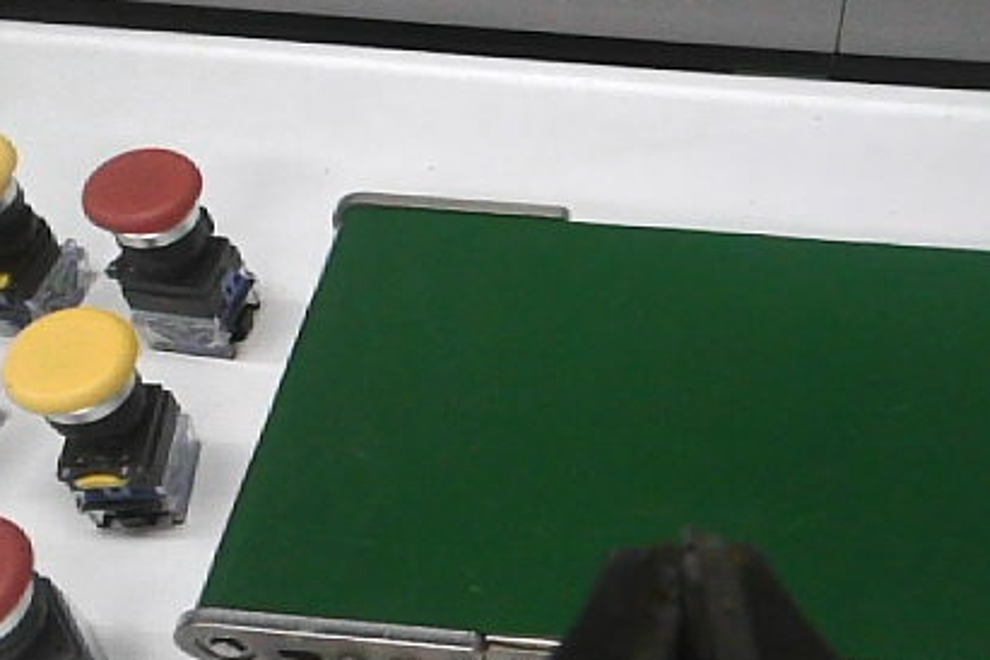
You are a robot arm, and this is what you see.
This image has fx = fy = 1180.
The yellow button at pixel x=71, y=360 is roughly 4 centimeters across.
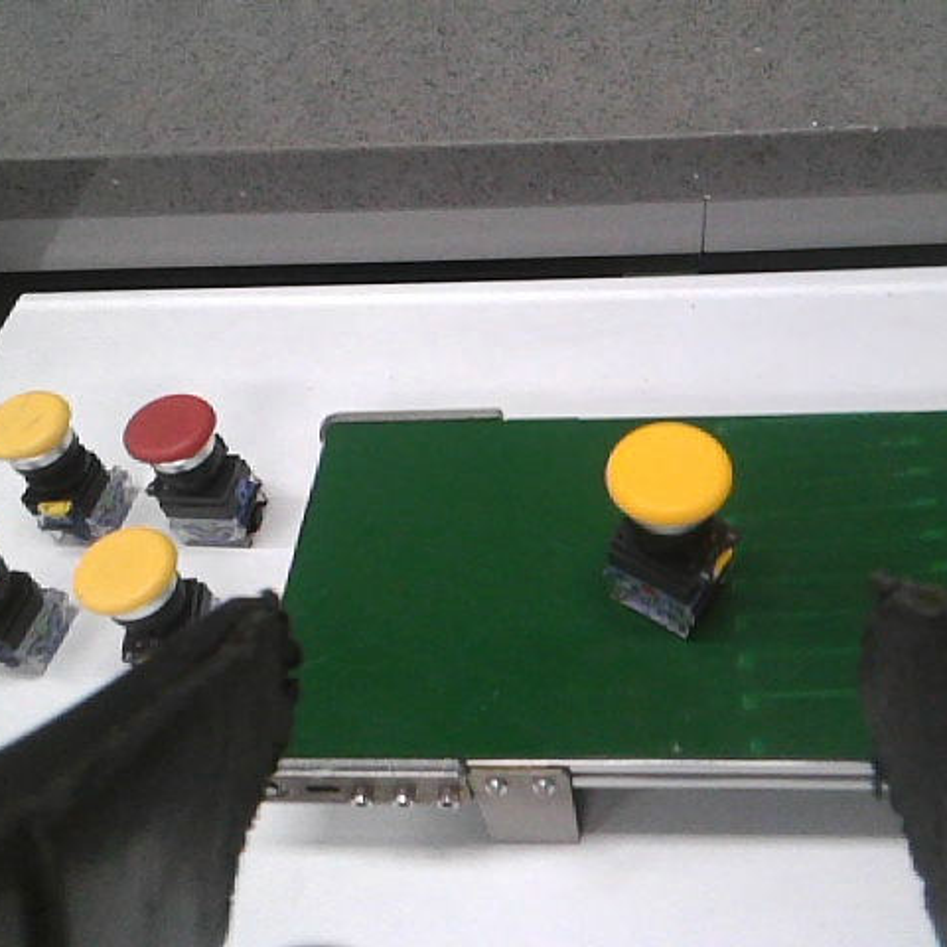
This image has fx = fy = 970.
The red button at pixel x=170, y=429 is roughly 4 centimeters across.
